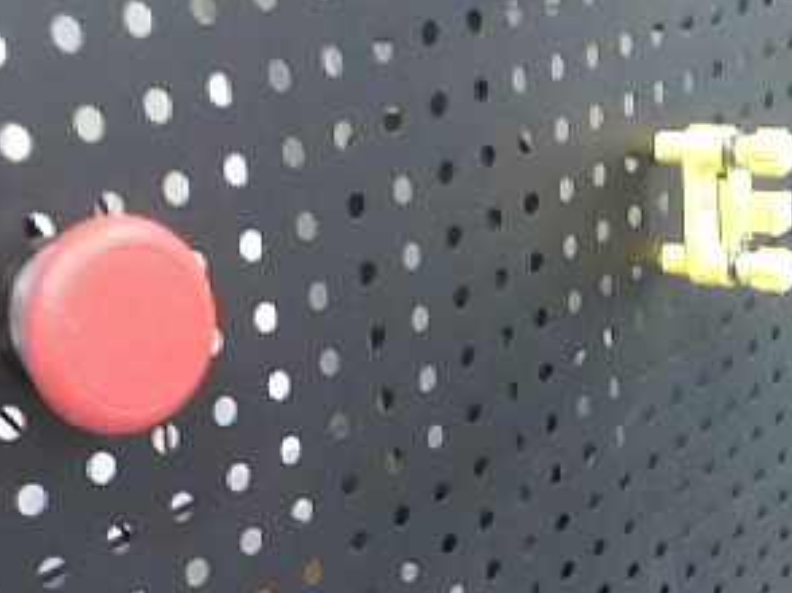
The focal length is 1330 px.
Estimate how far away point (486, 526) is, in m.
0.359
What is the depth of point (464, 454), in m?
0.346
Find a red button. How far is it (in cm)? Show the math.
Position in the image: (114, 319)
Edge pixels: (42, 397), (190, 248)
Apparent span = sqrt((190 - 42)^2 + (397 - 248)^2) = 210 px
Physical span: about 3.9 cm
Depth = focal length * physical span / apparent span = 1330 * 3.9 / 210 = 24.7 cm
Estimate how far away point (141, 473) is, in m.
0.269
